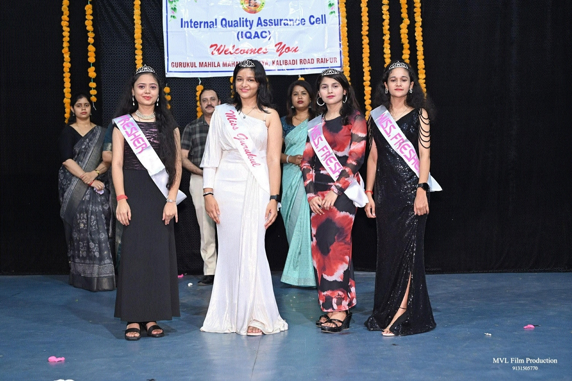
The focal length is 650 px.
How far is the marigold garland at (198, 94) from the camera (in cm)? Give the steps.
Endpoints: (200, 78), (198, 118)
Actual span ≈ 34.0 cm
Span in the image = √((200 - 198)² + (118 - 78)²) = 40 px
Depth = focal length · actual span / span in the image = 650 · 34.0 / 40 = 552.5 cm
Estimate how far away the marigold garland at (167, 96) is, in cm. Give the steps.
Endpoints: (166, 83), (169, 109)
Actual span ≈ 21.6 cm
Span in the image = √((169 - 166)² + (109 - 83)²) = 26 px
Depth = focal length · actual span / span in the image = 650 · 21.6 / 26 = 540.0 cm
